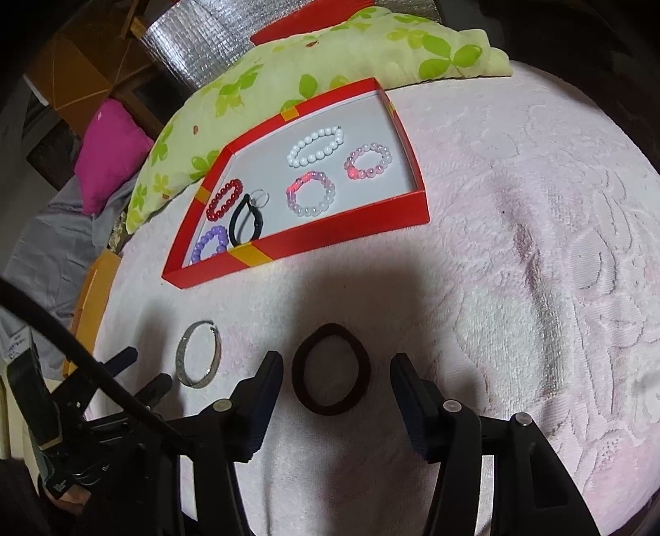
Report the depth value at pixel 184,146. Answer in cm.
36 cm
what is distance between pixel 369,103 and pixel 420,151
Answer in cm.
14 cm
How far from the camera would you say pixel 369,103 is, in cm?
27 cm
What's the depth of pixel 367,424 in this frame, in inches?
5 in
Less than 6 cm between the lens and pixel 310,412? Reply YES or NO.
NO
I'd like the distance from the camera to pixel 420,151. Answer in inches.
8 in
